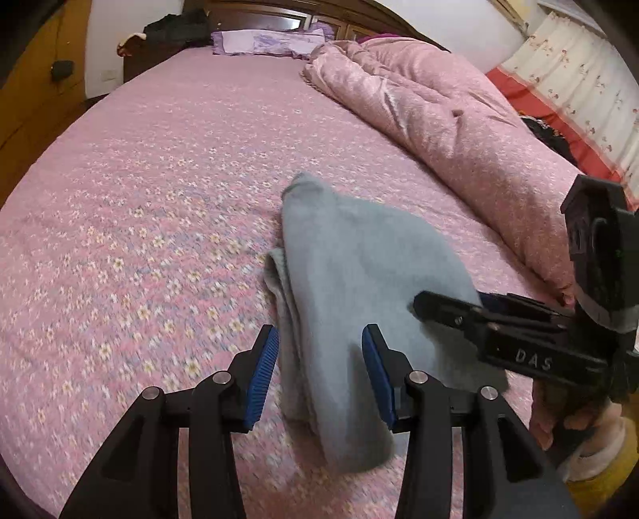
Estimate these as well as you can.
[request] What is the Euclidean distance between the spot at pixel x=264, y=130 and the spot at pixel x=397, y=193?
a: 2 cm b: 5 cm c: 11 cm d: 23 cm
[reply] d
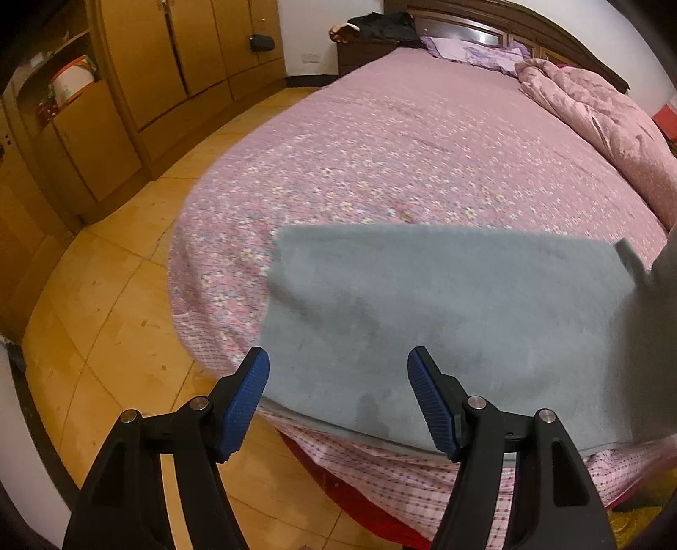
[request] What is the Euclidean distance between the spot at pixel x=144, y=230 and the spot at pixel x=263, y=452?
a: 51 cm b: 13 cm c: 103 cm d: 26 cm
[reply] c
